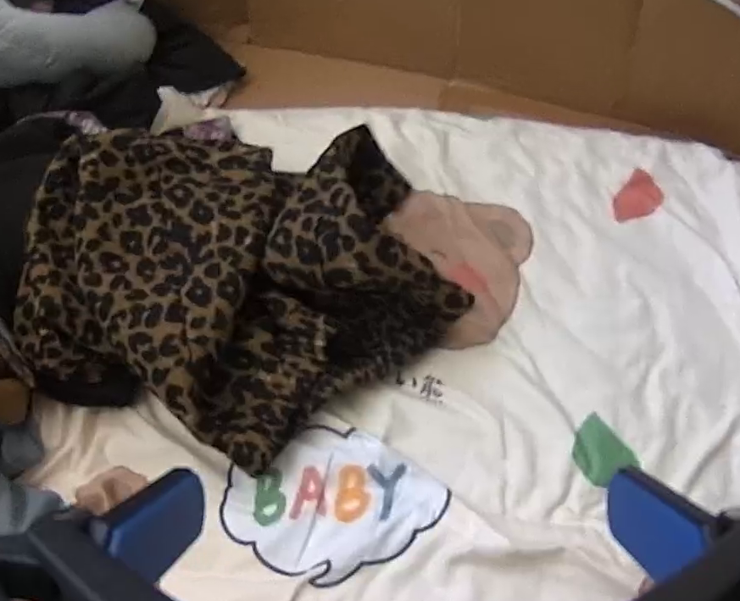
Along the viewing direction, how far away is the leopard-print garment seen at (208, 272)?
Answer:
It's about 48.5 cm away.
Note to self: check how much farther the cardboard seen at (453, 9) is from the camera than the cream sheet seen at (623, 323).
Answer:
Close to 13.9 cm.
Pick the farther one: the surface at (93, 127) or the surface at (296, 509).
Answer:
The surface at (93, 127) is more distant.
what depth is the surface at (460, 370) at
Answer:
Depth: 53.0 cm.
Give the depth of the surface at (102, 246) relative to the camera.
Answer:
48.9 cm.
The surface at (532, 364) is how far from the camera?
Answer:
52.8 cm, roughly.
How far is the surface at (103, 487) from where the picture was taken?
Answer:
I'd say 46.7 cm.
